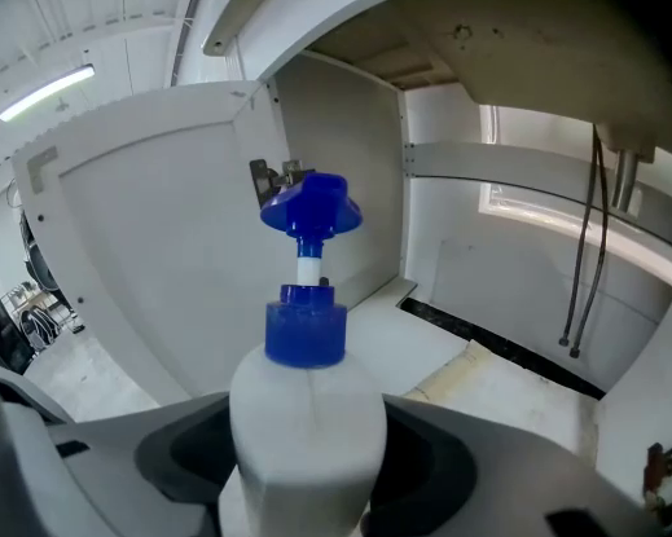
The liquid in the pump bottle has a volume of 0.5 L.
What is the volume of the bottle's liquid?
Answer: The liquid in the pump bottle has a volume of 0.5 L.
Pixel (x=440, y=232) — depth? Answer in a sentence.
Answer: The range from the camera to pixel (x=440, y=232) is 55.5 centimetres.
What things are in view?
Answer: There is a pump bottle, a gripper, an open cabinet with a door and hinge, two hanging hoses, and a ceiling light.
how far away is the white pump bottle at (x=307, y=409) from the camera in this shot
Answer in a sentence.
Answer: The estimated depth of the white pump bottle at (x=307, y=409) from the camera is 5.0 centimetres.
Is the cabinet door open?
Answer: Yes, it's open.
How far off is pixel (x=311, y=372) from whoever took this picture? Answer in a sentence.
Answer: Pixel (x=311, y=372) appears at a camera distance of 5.9 centimetres.
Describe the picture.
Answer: A gripper holds a pump bottle in front of an open white cabinet with two dark hoses hanging inside.
